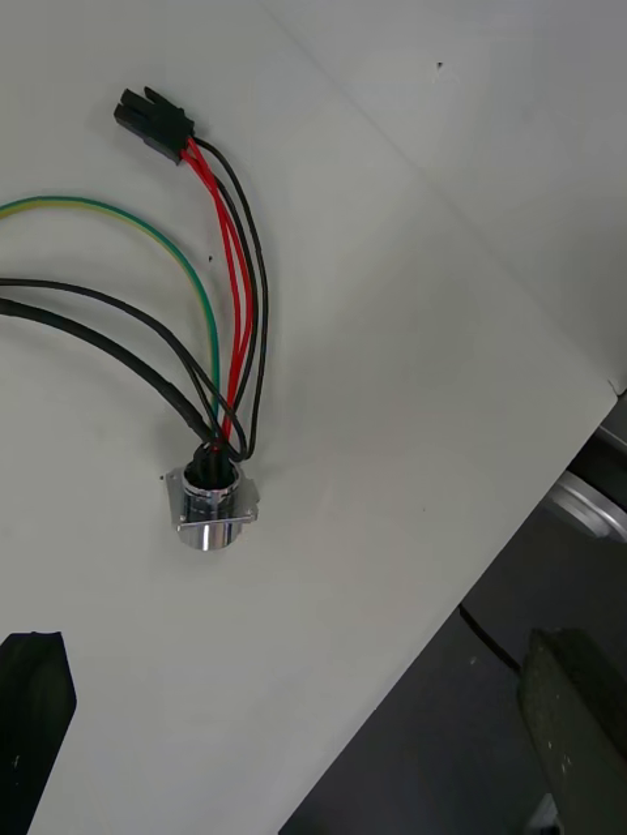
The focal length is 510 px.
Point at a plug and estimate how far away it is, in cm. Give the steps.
Pixel: (154, 123)
Edges: (143, 140), (168, 101)
Apparent size = √((168 − 143)² + (140 − 101)²) = 46 px
True size ≈ 1.5 cm
Distance = focal length × true size / apparent size = 510 × 1.5 / 46 = 16.6 cm
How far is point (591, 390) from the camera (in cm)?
25.0
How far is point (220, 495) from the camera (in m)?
0.182
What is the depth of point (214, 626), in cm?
22.2
